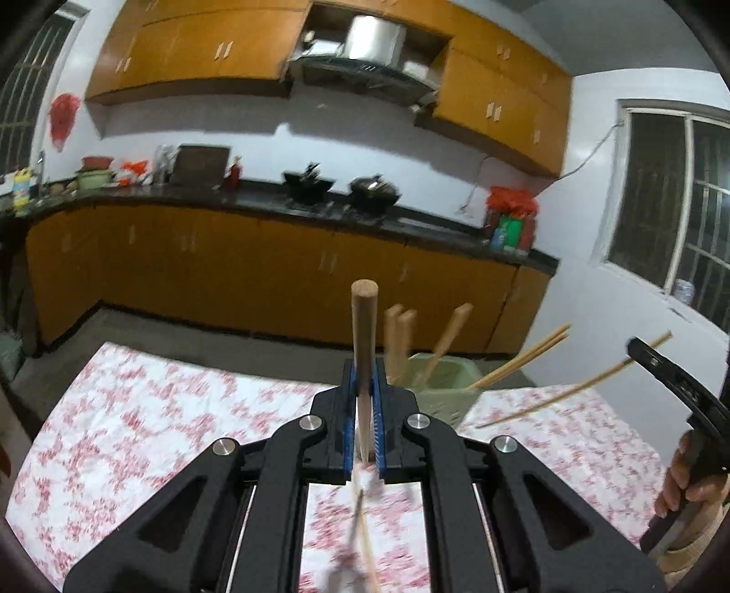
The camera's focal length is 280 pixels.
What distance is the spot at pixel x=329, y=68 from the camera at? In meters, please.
About 1.16 m.

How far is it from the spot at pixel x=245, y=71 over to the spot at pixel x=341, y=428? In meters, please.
~1.77 m

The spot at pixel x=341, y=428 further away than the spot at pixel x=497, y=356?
No.

